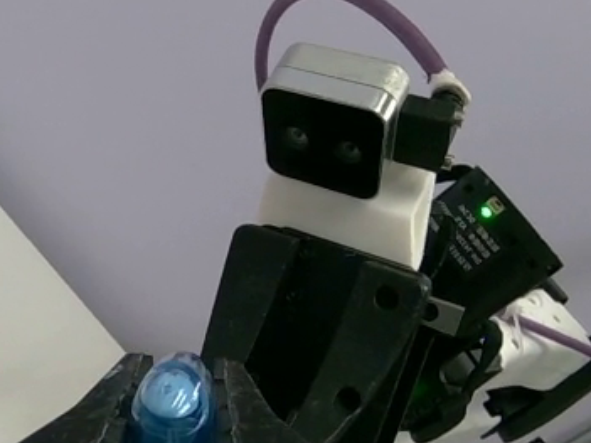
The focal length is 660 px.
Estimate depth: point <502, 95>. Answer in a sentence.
From the lens, point <502, 95> is about 73.1 centimetres away.
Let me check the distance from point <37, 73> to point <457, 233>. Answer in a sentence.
Point <457, 233> lies at a distance from point <37, 73> of about 64.3 centimetres.
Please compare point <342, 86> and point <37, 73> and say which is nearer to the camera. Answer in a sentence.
Comparing point <342, 86> with point <37, 73>, the nearer to the camera is point <342, 86>.
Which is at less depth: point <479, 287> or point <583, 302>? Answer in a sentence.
Between point <479, 287> and point <583, 302>, the lens is nearest to point <479, 287>.
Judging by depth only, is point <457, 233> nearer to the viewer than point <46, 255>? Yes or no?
yes
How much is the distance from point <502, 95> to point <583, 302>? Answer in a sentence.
The distance from point <502, 95> to point <583, 302> is 23.6 centimetres.
